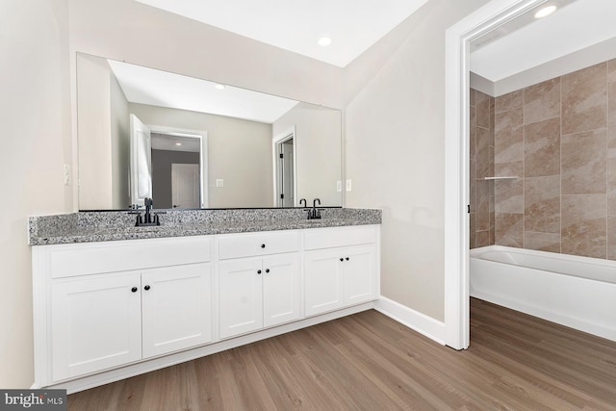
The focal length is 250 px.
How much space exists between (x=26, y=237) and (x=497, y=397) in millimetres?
2439

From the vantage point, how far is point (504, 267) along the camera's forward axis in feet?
7.76

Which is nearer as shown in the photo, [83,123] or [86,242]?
[86,242]

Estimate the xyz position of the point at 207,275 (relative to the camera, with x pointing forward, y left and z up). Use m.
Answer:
(1.57, 0.65, -0.45)

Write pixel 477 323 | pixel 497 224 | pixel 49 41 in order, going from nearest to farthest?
pixel 49 41
pixel 477 323
pixel 497 224

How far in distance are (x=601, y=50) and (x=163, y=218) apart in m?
4.28

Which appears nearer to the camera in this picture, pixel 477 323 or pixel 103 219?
pixel 103 219

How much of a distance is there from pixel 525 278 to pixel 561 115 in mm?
1887

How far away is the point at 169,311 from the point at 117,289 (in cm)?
30

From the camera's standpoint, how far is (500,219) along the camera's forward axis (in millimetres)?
3203

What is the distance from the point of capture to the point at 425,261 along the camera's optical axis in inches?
75.3

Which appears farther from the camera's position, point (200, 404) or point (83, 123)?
point (83, 123)

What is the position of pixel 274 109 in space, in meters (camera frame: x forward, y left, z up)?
(2.37, 0.32, 0.93)

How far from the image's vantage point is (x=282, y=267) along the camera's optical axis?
6.06ft

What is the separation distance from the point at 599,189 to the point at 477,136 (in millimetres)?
1220

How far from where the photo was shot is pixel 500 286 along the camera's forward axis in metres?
2.40

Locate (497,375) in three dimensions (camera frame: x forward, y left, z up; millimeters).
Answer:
(1409, -1088, -980)

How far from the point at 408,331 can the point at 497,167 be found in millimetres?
2606

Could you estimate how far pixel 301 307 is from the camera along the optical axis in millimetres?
1922

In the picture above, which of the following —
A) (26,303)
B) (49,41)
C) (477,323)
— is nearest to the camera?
(26,303)

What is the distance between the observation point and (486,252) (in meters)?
3.10

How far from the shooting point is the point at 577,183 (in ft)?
8.43

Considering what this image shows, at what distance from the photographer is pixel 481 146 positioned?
3.12 metres
